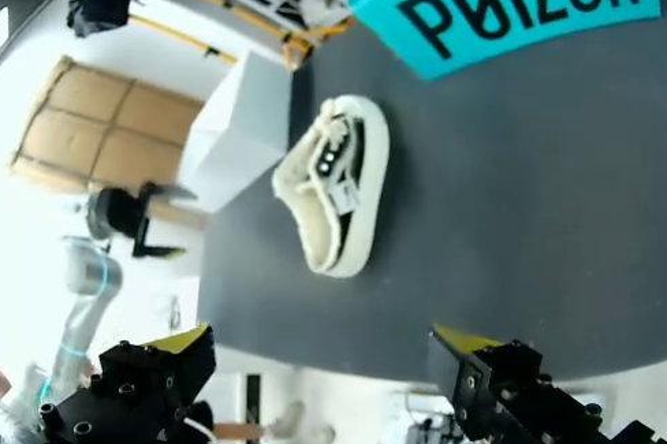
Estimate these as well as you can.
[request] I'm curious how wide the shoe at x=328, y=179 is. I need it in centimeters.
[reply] 14.2 cm
